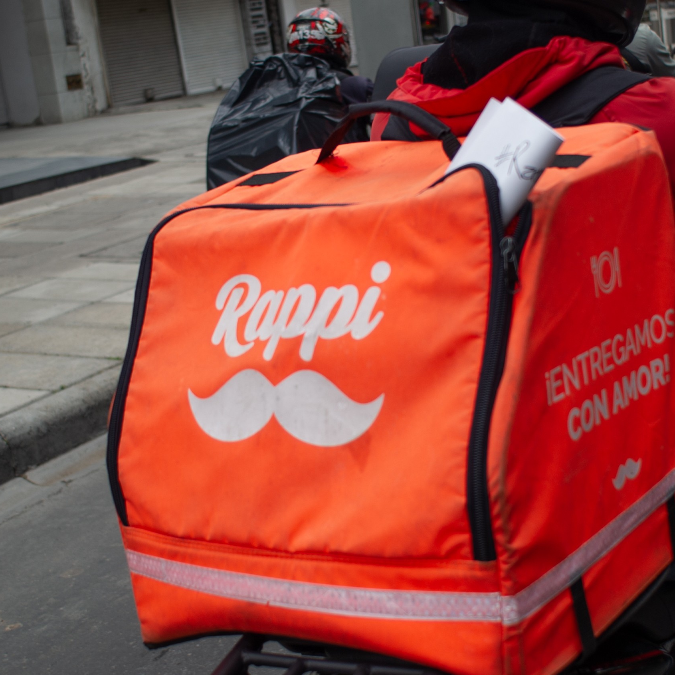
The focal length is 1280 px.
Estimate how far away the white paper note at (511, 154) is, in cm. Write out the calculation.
Endpoints: (559, 133), (502, 220)
True span ~ 12.2 cm
Span in the image = sqrt((559 - 502)**2 + (220 - 133)**2) = 104 px
Depth = focal length * true span / span in the image = 1280 * 12.2 / 104 = 150.2 cm
